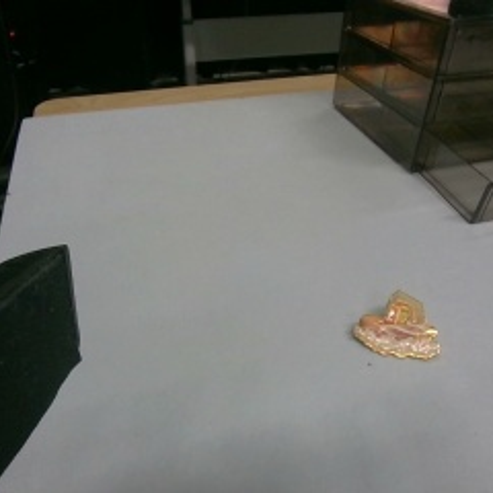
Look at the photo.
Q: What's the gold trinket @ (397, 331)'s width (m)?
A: 0.037 meters
